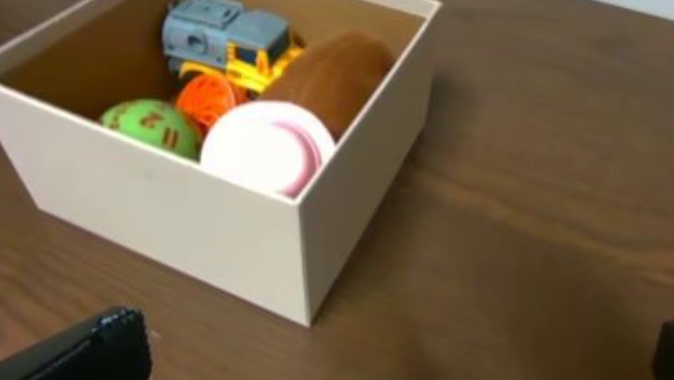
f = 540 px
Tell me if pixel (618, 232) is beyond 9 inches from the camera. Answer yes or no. yes
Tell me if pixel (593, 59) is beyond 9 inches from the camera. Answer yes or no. yes
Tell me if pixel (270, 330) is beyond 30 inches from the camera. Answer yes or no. no
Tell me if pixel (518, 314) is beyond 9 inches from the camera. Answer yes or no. yes
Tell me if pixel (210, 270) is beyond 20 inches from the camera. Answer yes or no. no
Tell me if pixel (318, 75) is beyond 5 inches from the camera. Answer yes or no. yes
